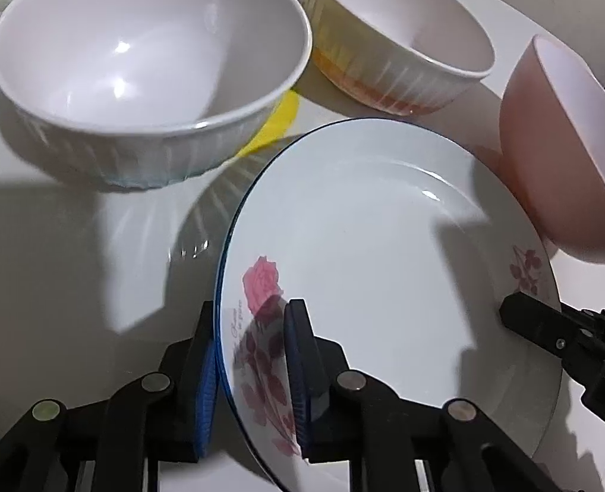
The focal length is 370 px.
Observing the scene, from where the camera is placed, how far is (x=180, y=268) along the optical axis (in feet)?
0.439

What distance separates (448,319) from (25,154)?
0.684 ft

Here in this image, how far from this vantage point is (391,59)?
140 mm

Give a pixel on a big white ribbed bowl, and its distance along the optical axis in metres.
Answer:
(150, 65), 0.148 metres

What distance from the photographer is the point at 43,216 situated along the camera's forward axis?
0.394 feet

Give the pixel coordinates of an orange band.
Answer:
[366,93]

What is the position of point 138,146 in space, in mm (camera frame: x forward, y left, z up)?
(87, 43, 26)

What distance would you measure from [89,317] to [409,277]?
134 millimetres

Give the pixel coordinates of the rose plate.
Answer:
[377,266]

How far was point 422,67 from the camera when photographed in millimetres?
139

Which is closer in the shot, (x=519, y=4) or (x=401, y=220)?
(x=401, y=220)

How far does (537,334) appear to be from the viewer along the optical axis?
0.146 m

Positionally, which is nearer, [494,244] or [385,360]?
[385,360]

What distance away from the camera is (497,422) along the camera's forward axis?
141 millimetres

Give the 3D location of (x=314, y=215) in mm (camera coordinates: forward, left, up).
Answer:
(147, -5, 12)

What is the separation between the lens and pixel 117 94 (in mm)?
145

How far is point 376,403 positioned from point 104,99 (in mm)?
165

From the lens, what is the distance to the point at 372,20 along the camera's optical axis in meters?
0.211

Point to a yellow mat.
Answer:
[274,124]

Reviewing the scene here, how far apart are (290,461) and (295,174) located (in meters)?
0.100
